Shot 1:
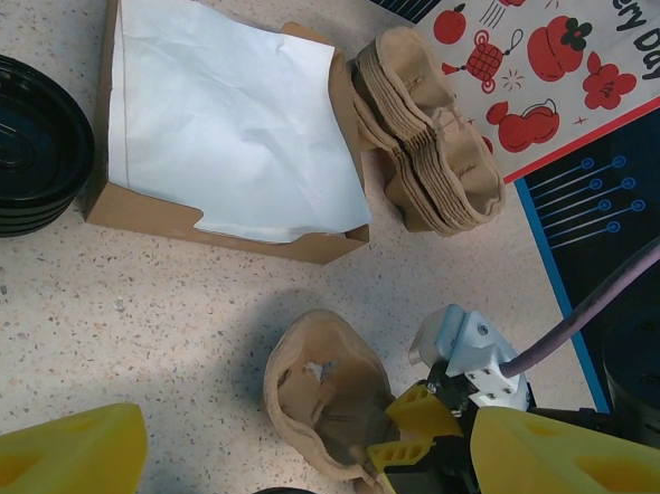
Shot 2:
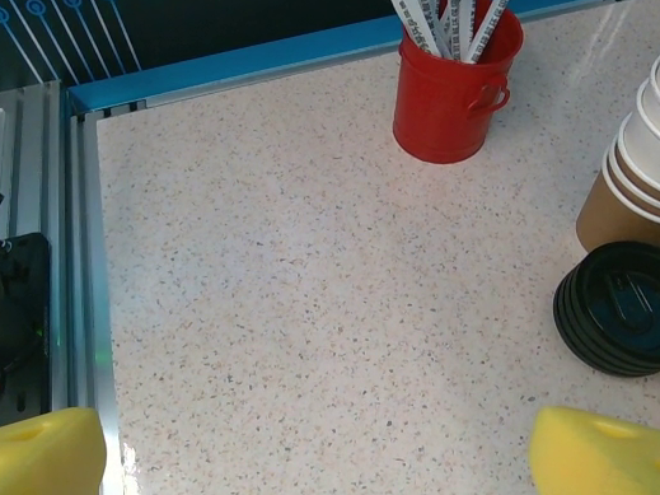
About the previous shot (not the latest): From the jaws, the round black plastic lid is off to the left as seen in the photo.
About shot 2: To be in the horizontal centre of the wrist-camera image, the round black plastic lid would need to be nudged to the left.
